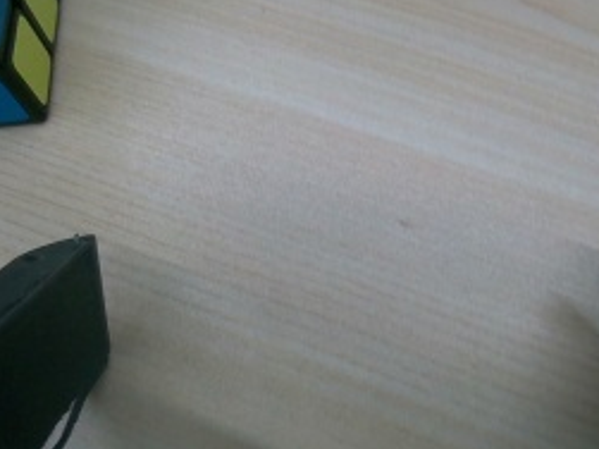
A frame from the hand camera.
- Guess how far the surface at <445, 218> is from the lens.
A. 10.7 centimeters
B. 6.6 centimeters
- A
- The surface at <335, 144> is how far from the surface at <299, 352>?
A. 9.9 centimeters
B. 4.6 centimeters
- B
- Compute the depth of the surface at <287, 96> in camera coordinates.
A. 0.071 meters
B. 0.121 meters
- B
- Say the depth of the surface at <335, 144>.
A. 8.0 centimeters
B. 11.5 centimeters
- B
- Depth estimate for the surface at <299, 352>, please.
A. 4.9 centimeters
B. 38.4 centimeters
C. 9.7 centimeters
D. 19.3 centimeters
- C
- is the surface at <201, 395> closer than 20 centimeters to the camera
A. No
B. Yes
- B
